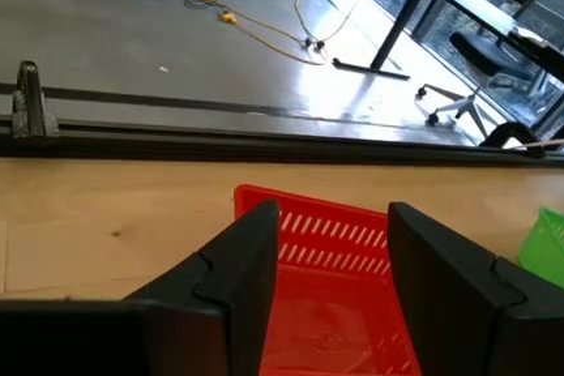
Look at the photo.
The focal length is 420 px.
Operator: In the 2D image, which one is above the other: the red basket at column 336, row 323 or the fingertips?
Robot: the fingertips
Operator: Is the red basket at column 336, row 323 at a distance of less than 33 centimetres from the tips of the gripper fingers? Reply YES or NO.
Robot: YES
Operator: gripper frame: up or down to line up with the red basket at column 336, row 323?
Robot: down
